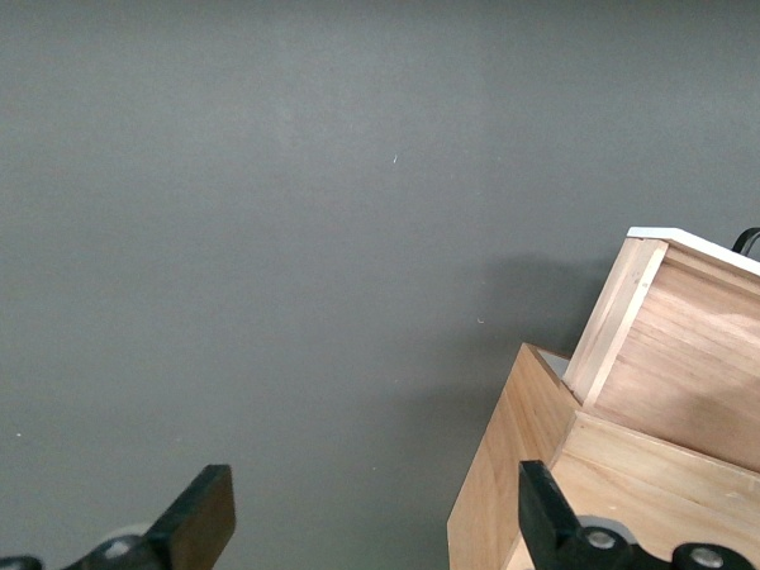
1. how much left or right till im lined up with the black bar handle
Compared with the fingertips, the black bar handle sits off to the side by 0.286 metres to the right.
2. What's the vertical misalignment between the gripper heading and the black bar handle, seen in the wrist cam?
To line the gripper up with the black bar handle in its own frame, it must move 0.102 metres up.
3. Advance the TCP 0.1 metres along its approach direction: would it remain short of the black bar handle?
yes
